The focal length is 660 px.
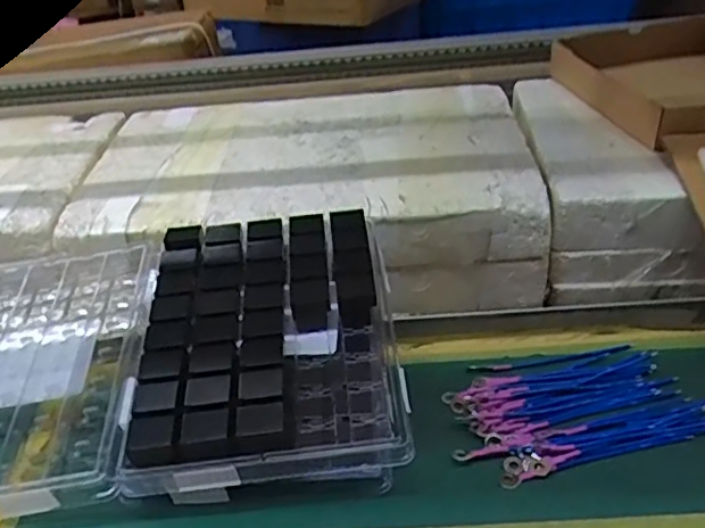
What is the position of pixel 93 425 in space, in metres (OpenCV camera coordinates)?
(-0.166, 0.103, 0.423)

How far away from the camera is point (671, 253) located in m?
0.62

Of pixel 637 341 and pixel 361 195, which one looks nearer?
pixel 637 341

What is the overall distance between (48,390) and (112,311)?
0.08 metres

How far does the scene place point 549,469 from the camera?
40.8 cm

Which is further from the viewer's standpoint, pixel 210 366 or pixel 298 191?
pixel 298 191

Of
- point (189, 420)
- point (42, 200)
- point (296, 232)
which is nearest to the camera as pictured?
point (189, 420)

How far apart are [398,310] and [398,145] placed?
174 mm

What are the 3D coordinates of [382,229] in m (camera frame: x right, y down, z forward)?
(0.027, -0.031, 0.583)

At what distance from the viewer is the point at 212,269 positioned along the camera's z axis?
484 mm

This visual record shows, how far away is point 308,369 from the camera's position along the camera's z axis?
1.452 feet

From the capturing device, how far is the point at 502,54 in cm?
118.0

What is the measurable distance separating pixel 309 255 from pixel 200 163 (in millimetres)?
256

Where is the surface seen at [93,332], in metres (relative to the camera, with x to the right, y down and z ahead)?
(-0.191, 0.051, 0.485)

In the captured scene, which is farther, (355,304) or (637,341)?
(637,341)

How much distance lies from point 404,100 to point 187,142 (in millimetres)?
249

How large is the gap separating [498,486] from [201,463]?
7.05 inches

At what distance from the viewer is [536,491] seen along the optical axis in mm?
396

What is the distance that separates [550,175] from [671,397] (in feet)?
0.83

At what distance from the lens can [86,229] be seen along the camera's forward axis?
0.60m

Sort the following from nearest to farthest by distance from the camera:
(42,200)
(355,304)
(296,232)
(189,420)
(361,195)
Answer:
1. (189,420)
2. (355,304)
3. (296,232)
4. (361,195)
5. (42,200)

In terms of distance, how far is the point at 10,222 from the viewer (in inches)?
24.64

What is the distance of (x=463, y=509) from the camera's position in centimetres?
38.7
